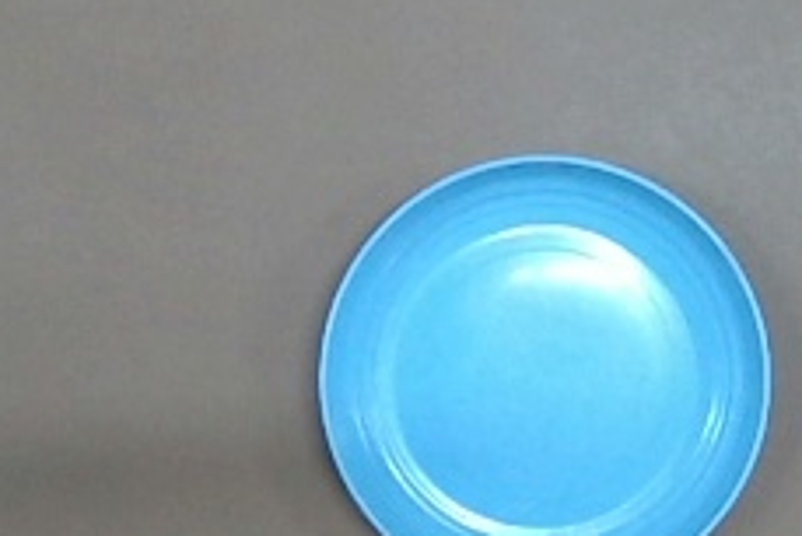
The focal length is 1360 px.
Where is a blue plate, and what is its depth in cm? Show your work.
Location: (544, 380)
Endpoints: (316, 378), (772, 378)
Size in the image = 772 − 316 = 456 px
Real size ≈ 19.8 cm
Distance = focal length × real size ÷ size in the image = 1360 × 19.8 ÷ 456 = 59.1 cm
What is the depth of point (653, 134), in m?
0.604
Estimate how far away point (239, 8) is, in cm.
59.7
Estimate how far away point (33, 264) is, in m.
0.607
